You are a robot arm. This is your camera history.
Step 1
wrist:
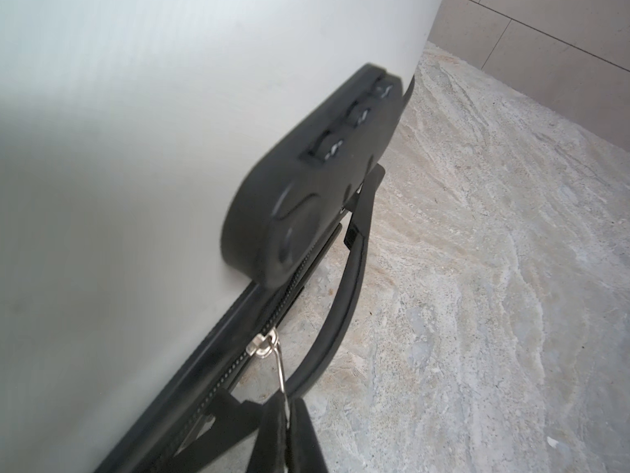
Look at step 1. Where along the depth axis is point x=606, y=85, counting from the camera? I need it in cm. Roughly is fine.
47 cm.
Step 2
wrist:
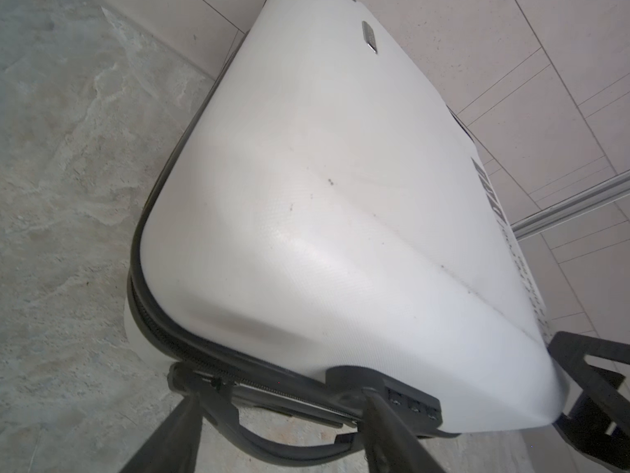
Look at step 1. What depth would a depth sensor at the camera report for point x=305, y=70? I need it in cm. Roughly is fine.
7 cm.
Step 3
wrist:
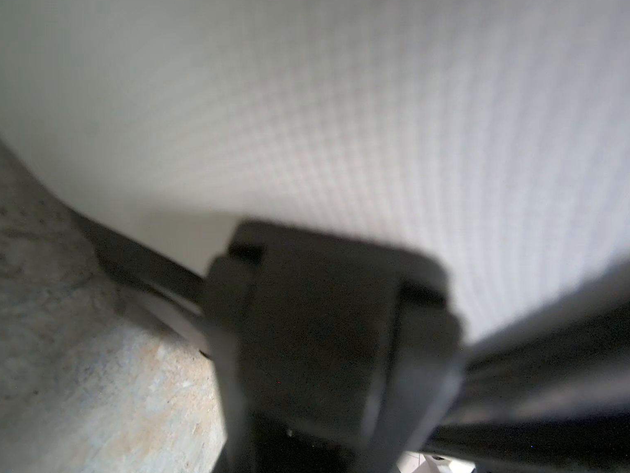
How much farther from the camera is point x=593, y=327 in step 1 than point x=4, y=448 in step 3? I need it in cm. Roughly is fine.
21 cm.
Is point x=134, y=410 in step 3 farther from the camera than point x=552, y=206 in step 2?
No.
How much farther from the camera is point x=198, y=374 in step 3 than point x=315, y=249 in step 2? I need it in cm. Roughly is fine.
4 cm.
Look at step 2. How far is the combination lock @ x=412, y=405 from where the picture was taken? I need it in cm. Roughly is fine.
14 cm.
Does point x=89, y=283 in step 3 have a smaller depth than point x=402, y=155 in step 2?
Yes.
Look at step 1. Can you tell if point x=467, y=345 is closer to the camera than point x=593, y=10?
Yes.
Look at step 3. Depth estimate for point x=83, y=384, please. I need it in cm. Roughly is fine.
7 cm.
